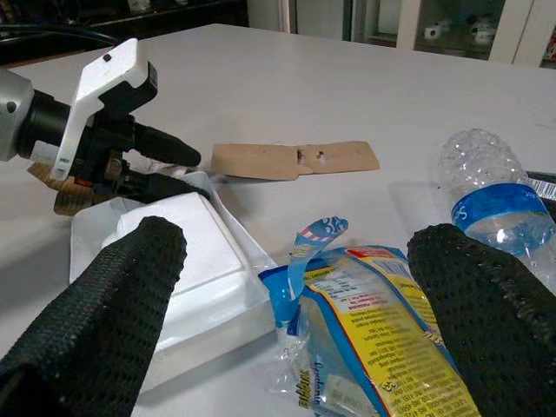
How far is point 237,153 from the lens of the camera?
333 mm

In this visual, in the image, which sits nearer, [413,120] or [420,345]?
[420,345]

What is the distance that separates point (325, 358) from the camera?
14.4cm

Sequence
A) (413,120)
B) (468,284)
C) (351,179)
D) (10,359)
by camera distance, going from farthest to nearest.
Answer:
(413,120)
(351,179)
(468,284)
(10,359)

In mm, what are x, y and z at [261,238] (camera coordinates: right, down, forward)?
(-12, 23, 254)

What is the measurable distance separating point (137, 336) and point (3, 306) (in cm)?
20.6

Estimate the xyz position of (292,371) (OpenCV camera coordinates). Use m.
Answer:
(0.007, 0.078, 0.163)

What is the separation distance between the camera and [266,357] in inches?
6.79

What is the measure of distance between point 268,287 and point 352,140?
231mm

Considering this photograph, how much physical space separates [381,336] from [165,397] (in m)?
0.105

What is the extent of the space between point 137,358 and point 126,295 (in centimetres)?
1.3

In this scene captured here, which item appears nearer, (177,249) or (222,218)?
(177,249)

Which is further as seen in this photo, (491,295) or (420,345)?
(420,345)

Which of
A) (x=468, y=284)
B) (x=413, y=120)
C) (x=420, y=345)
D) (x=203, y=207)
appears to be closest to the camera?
(x=468, y=284)

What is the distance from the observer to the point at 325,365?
14.3cm

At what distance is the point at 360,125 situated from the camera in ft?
1.262

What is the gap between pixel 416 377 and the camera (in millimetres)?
126

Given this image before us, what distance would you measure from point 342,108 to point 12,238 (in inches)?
14.13

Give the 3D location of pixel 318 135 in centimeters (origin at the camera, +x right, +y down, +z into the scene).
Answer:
(4.3, -7.5, 37.2)

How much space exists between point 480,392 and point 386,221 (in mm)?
193

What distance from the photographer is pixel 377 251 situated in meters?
0.193

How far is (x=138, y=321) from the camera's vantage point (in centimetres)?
7.0

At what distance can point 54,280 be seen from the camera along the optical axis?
22.9 centimetres
